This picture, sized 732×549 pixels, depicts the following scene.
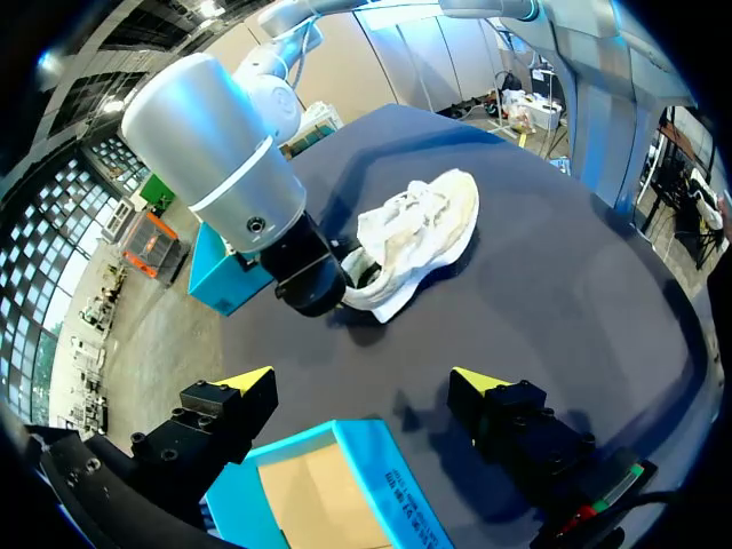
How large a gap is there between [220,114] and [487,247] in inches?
17.06

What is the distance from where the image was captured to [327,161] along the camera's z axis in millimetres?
811

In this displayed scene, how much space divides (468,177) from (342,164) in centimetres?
53.0

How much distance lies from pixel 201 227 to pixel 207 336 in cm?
163.6

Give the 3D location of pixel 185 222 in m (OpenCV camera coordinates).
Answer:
(-3.870, -1.260, 4.109)

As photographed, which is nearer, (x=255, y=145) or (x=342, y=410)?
(x=255, y=145)

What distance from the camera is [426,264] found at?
0.352 metres

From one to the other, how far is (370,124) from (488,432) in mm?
1086

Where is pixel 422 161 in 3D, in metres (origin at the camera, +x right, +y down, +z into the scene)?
(0.161, -0.326, 0.595)

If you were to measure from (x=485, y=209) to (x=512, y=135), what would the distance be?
201.3 centimetres

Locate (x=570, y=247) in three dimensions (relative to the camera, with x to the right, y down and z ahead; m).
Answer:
(0.379, -0.060, 0.321)

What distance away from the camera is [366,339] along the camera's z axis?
1.335ft

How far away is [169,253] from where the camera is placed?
2857 mm

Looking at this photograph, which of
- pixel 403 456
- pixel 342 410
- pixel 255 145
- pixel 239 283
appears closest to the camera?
pixel 255 145

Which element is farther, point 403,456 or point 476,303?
point 476,303

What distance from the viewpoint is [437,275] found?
0.414m

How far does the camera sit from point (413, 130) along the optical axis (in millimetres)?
711

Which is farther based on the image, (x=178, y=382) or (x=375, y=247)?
(x=178, y=382)

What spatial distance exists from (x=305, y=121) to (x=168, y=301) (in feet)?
10.261

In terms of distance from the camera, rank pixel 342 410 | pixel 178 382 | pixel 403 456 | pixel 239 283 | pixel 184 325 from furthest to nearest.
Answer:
pixel 184 325 > pixel 178 382 > pixel 239 283 > pixel 342 410 > pixel 403 456

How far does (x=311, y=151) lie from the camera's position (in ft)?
3.090

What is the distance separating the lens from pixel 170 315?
2464mm

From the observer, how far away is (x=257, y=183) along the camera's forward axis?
0.536 feet
